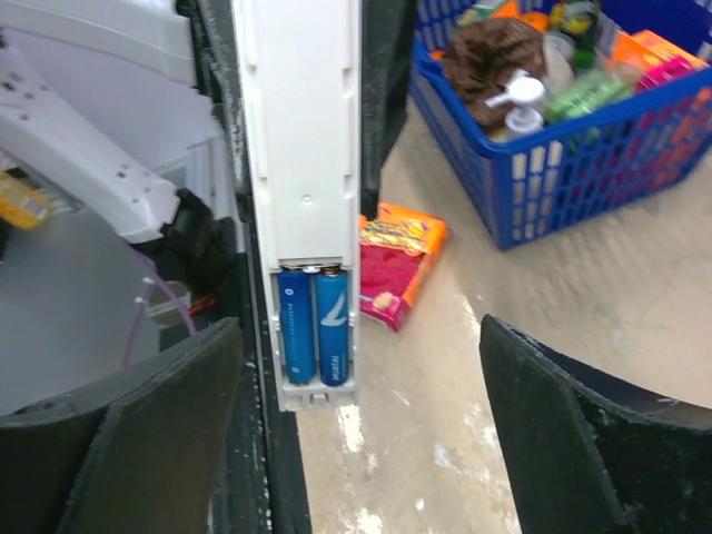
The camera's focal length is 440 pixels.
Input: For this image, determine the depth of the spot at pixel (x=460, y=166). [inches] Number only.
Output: 20.3
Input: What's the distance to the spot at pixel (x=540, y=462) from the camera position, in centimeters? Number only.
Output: 9.9
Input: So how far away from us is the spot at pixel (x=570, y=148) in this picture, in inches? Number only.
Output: 15.1
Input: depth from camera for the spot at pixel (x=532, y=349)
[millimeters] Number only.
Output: 110
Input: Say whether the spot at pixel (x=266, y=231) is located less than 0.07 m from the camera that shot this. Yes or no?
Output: no
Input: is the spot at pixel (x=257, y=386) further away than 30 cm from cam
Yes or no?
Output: yes
